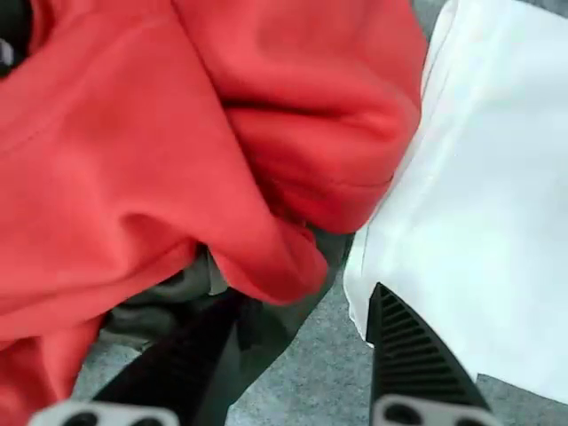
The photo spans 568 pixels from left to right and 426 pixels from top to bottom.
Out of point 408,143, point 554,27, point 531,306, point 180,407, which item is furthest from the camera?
point 531,306

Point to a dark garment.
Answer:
(266, 328)

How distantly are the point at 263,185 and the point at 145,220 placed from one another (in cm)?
3.1

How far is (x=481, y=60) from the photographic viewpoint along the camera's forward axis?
5.67 inches

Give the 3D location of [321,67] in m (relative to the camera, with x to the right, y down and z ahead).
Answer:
(0.011, -0.033, 0.093)

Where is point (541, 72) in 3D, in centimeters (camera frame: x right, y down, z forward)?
(9.6, -4.9, 14.5)

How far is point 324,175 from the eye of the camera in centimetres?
10.2

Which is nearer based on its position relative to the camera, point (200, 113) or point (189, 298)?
point (200, 113)

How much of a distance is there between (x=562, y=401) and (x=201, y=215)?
235 millimetres

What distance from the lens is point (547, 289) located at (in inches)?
7.29

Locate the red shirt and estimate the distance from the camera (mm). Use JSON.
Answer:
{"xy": [177, 151], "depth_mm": 92}

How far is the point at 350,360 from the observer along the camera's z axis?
20.3 centimetres

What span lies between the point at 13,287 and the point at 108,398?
0.048 metres

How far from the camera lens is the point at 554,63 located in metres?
0.144

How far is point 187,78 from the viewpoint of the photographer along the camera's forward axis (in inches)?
3.60

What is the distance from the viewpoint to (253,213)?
9.3 cm

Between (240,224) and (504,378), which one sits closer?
(240,224)

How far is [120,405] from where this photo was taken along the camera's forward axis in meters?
0.077
